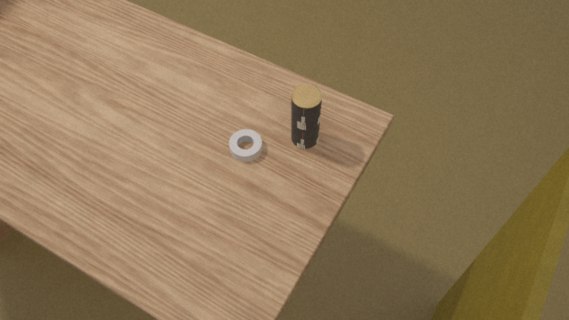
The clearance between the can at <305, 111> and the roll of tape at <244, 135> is 5.7 centimetres.
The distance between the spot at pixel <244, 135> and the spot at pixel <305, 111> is 15.3 centimetres.
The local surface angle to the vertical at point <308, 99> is 90°.
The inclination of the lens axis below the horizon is 58°.
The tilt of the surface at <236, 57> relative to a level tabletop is 0°.
